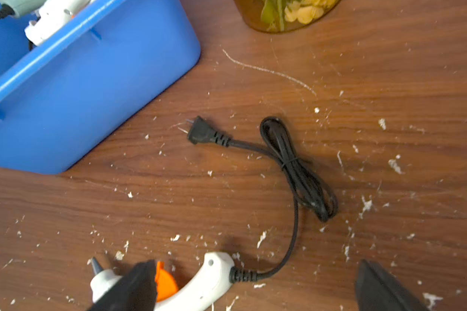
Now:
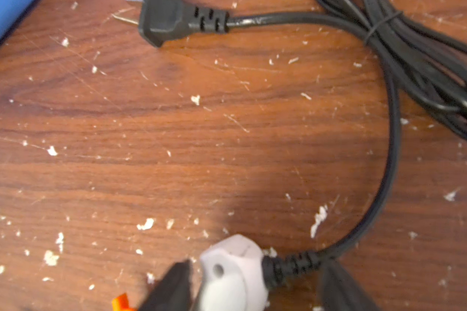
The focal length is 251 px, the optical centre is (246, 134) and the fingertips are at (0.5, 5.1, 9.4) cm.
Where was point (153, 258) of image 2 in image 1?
[176, 257]
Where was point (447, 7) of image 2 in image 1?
[328, 139]
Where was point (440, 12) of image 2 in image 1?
[325, 141]
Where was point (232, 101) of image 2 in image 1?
[227, 175]
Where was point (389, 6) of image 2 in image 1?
[293, 153]
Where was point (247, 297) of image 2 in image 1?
[220, 278]
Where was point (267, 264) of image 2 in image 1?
[233, 271]
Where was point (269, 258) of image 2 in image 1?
[235, 265]
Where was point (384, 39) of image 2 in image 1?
[288, 170]
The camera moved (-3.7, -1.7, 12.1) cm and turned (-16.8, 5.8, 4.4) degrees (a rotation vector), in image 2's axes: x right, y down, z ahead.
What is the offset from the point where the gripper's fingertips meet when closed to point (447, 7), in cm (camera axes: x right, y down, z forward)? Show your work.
Match in image 1: (328, 139)
Lens distortion: small
Corrected for the turn = (328, 139) rotated by (16.8, -5.8, -4.4) degrees = (301, 59)
Disparity in x = 301 - 447 = -146 px
Pixels from centre = 301 - 246 = 55 px
Depth = (focal length * move right - pixels from centre * move ahead) / disparity = (251 * (-3.7) - 55 * 12.1) / (-146) = (-928.7 - 665.5) / (-146) = -1594.2 / (-146) = 10.9 cm
Right of the camera: about 8.7 cm
Down from the camera: about -5.2 cm
Offset = (right, down, depth) - fingertips = (8.7, -5.2, 10.9) - (0.5, 5.1, 9.4) = (8.2, -10.3, 1.5) cm
If I closed now, would that point be between the fingertips? no
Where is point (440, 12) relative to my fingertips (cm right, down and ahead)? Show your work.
Match in image 1: (325, 141)
Lens distortion: small
Corrected for the turn = (325, 141) rotated by (16.8, -5.8, -4.4) degrees = (298, 61)
Disparity in x = 298 - 440 = -142 px
Pixels from centre = 298 - 246 = 52 px
Depth = (focal length * move right - pixels from centre * move ahead) / disparity = (251 * (-3.7) - 52 * 12.1) / (-142) = (-928.7 - 629.2) / (-142) = -1557.9 / (-142) = 11.0 cm
Right of the camera: about 8.5 cm
Down from the camera: about -5.0 cm
Offset = (right, down, depth) - fingertips = (8.5, -5.0, 11.0) - (0.5, 5.1, 9.4) = (8.0, -10.1, 1.6) cm
If I closed now, would that point be between the fingertips? no
